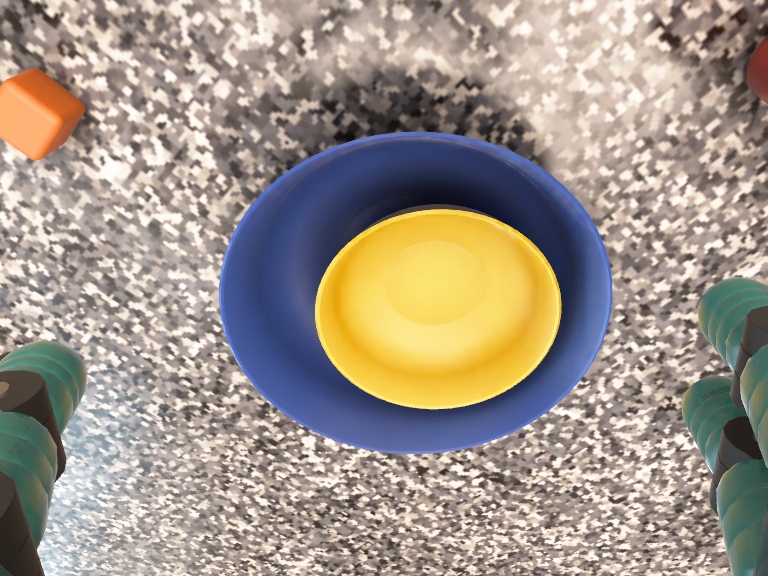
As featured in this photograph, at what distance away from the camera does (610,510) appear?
434mm

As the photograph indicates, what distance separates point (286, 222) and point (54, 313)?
0.168m

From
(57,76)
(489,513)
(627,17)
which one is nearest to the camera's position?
(627,17)

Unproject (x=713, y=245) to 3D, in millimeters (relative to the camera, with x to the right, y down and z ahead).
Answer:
(177, -23, 311)

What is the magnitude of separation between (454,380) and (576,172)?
0.420ft

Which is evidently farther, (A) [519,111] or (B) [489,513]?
(B) [489,513]

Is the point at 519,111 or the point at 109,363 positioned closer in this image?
the point at 519,111

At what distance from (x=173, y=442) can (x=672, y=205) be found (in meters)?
0.350

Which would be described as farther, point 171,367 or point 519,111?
point 171,367

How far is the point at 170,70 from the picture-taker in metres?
0.269

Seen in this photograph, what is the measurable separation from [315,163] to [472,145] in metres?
0.064

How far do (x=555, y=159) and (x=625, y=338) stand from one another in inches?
4.95

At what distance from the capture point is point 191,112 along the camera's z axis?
0.280m

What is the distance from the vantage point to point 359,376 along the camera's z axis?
0.311 m

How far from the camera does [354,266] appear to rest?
300 mm

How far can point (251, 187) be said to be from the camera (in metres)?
0.300

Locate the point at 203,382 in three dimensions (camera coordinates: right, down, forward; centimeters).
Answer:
(-11.7, 6.1, 37.5)

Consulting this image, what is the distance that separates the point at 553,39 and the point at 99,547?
50.0cm

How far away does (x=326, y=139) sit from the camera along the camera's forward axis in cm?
28.5

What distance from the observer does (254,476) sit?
1.392 ft

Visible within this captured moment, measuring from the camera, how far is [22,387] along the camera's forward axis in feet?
0.345

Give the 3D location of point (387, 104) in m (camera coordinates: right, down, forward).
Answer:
(0.002, -0.087, 0.275)

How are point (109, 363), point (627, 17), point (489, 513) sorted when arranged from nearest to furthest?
point (627, 17) < point (109, 363) < point (489, 513)
